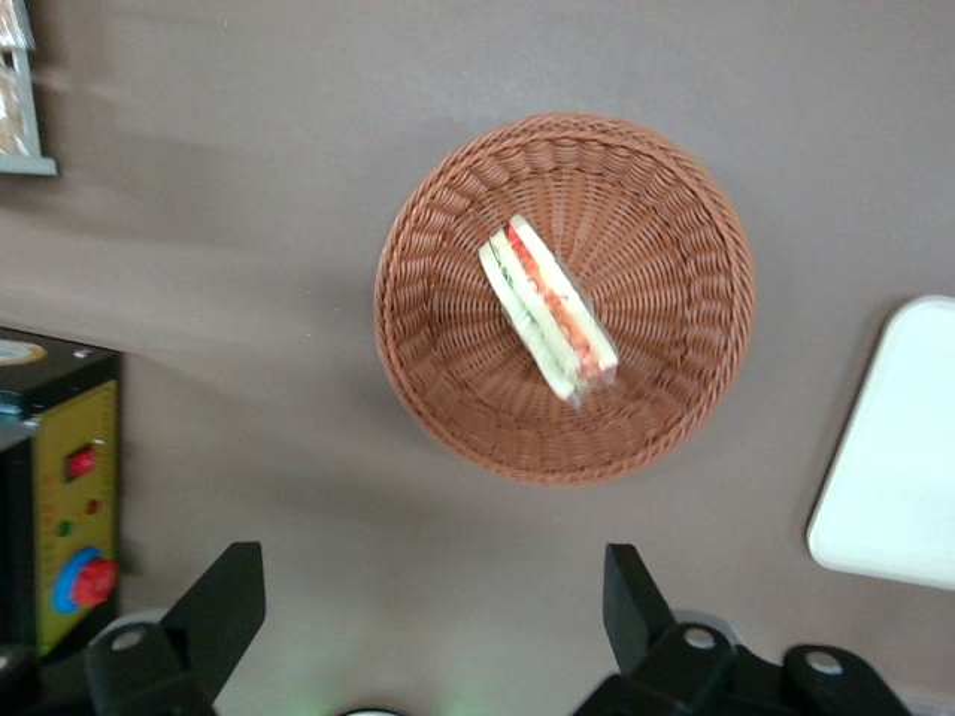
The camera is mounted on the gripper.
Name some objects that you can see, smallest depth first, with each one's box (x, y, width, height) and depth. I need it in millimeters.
wrapped sandwich: [479, 215, 139, 191], 389 mm
black and yellow control box: [0, 328, 121, 333], 453 mm
brown wicker basket: [376, 113, 378, 372], 472 mm
white plastic tray: [809, 297, 146, 292], 543 mm

